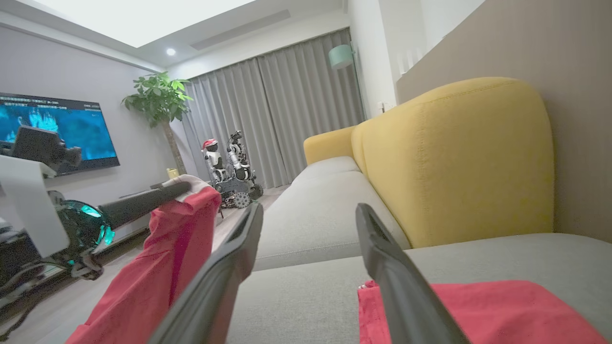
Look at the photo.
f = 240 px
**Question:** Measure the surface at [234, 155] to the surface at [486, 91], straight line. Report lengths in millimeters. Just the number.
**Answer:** 2859

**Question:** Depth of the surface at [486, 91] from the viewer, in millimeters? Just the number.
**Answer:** 496

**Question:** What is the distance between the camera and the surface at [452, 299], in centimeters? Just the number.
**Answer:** 26.5

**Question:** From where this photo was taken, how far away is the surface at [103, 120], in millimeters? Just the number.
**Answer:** 2515

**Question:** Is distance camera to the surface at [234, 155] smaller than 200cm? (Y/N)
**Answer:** N

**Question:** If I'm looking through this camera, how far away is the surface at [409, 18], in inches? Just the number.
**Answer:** 62.9

